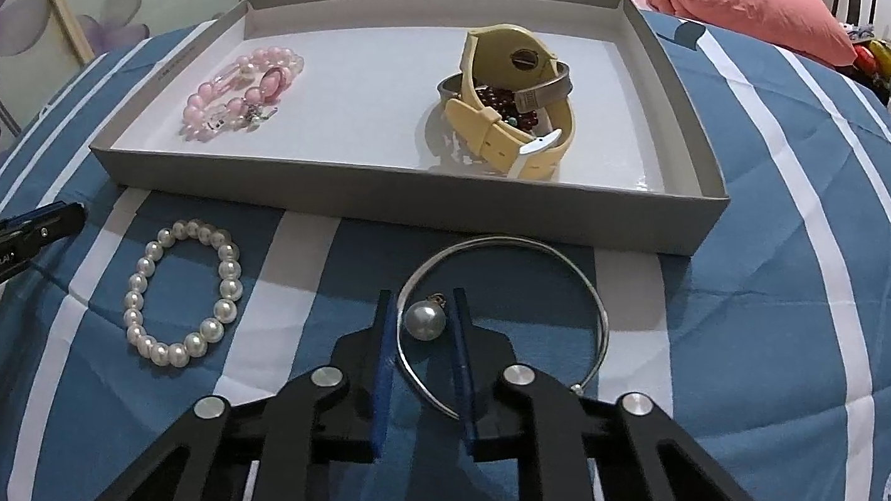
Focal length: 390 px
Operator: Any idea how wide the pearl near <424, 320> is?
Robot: The pearl near <424, 320> is roughly 13 millimetres across.
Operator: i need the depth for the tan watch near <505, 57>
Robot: As far as I can tell, the tan watch near <505, 57> is 179 millimetres from the camera.
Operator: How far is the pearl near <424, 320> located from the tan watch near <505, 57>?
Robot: The Euclidean distance from the pearl near <424, 320> to the tan watch near <505, 57> measures 132 millimetres.
